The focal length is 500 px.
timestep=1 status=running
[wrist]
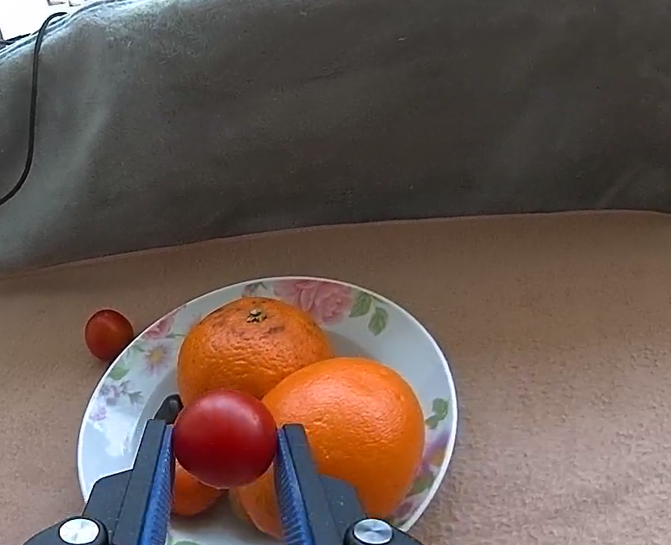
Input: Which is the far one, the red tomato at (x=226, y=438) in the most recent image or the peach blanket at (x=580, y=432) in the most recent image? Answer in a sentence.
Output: The peach blanket sits farther back.
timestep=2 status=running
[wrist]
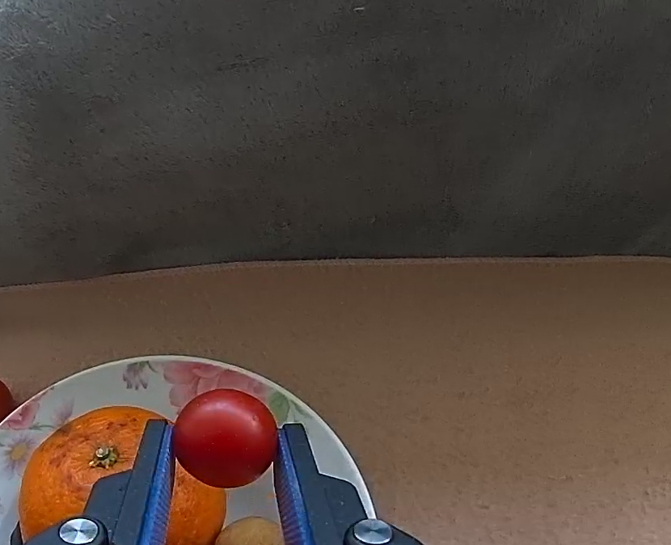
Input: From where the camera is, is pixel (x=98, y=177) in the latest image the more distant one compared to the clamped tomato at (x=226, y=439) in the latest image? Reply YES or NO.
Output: YES
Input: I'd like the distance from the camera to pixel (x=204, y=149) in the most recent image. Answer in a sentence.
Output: It's about 7.8 inches away.
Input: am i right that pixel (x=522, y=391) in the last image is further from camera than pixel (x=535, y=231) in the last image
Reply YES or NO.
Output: NO
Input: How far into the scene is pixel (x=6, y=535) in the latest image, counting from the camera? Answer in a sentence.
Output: The depth is 6.0 inches.
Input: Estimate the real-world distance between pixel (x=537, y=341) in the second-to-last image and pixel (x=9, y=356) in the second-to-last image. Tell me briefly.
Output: About 13.9 inches, straight-line.
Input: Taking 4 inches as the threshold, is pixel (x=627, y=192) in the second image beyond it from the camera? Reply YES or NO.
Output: YES
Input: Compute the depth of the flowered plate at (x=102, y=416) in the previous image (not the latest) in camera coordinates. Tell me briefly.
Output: 8.8 inches.
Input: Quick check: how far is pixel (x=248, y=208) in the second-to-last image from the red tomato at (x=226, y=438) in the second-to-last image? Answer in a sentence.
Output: I get 9.5 inches.
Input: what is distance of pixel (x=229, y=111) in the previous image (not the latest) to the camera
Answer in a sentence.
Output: Pixel (x=229, y=111) in the previous image (not the latest) sits about 11.0 inches away.
